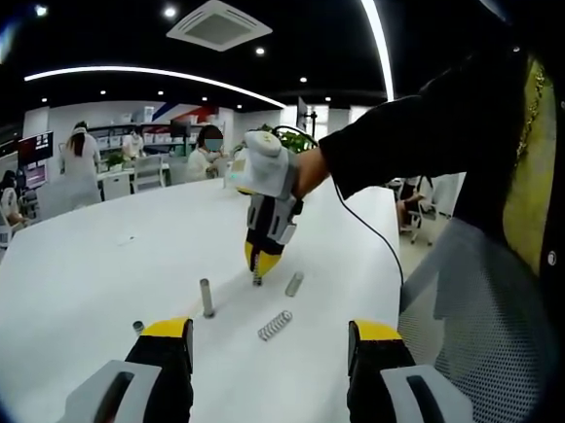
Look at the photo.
Which is further off, pixel 120,140 or pixel 182,105? Tell me briefly.
Answer:
I think pixel 182,105.
How much is the distance from pixel 280,214 to pixel 182,105? Tell me briefly.
Answer:
Just about 6.56 metres.
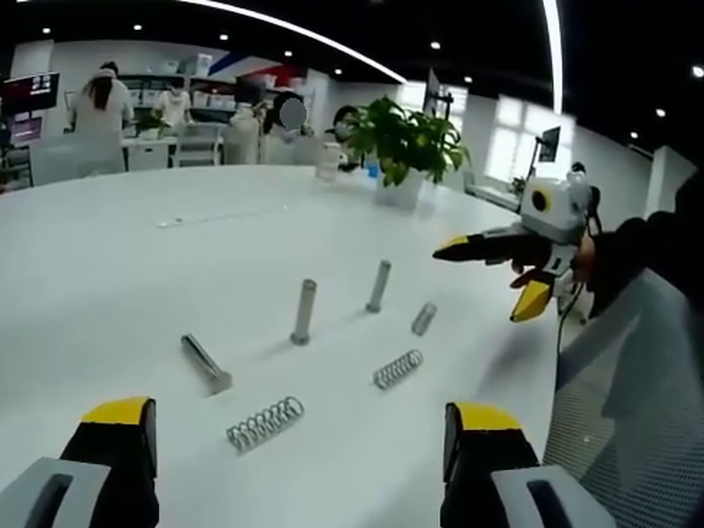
Which is further off, pixel 254,71 or pixel 388,210? Tell me briefly.
Answer:
I think pixel 254,71.
How much is the distance from pixel 388,210 to pixel 234,497? Tell me briefly.
Answer:
Just about 0.79 metres.
